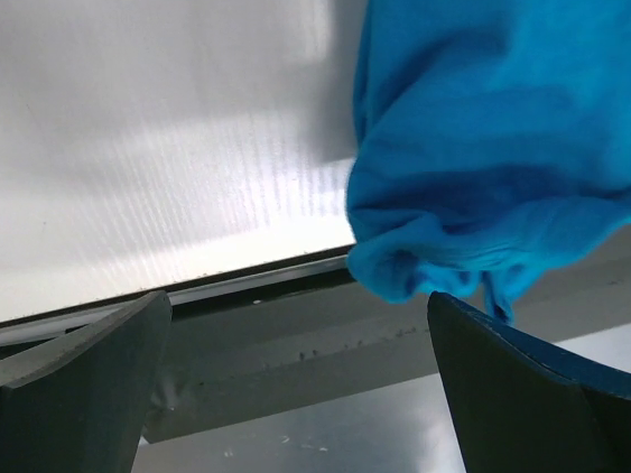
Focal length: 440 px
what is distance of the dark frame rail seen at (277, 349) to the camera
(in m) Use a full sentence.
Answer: The range from the camera to the dark frame rail seen at (277, 349) is 0.269 m.
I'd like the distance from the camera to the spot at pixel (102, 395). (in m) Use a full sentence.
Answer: Measured from the camera, the spot at pixel (102, 395) is 0.100 m away.
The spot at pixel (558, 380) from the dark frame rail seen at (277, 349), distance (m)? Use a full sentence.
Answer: The direct distance between the spot at pixel (558, 380) and the dark frame rail seen at (277, 349) works out to 0.207 m.
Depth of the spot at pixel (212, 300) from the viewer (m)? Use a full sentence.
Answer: In camera coordinates, the spot at pixel (212, 300) has a depth of 0.227 m.
